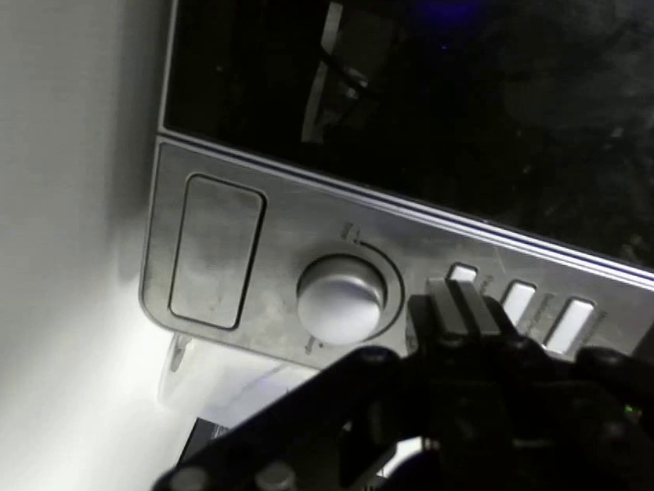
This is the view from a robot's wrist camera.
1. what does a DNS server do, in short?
turns domain names into IP addresses
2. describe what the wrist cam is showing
A tilted view of a silver appliance with a round dial, a few push buttons and a dark glossy panel, with a black gripper in front of it.
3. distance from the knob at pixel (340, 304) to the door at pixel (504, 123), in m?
0.081 metres
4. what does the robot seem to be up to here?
operating the appliance's controls
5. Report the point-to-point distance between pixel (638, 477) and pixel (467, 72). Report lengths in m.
0.124 metres
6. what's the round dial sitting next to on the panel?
It's between a rounded rectangular panel and a row of light-coloured buttons.
